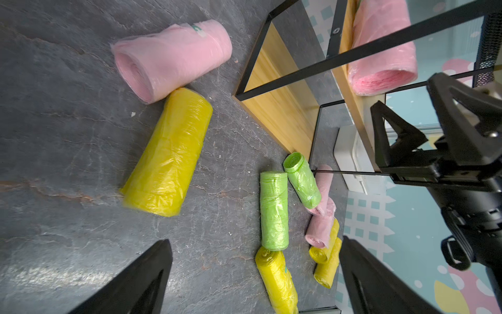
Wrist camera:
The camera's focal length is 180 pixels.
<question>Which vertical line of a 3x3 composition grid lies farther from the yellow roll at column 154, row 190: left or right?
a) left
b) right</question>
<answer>b) right</answer>
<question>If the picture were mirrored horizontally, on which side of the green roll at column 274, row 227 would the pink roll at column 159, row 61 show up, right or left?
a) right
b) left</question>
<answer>a) right</answer>
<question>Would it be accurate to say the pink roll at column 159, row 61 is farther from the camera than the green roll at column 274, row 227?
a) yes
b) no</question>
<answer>b) no</answer>
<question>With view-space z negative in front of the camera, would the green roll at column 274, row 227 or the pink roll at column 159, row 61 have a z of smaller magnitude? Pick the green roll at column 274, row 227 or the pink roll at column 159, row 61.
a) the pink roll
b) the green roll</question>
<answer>a) the pink roll</answer>
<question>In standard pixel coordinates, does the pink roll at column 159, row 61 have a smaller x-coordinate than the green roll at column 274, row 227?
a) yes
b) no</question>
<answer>a) yes</answer>
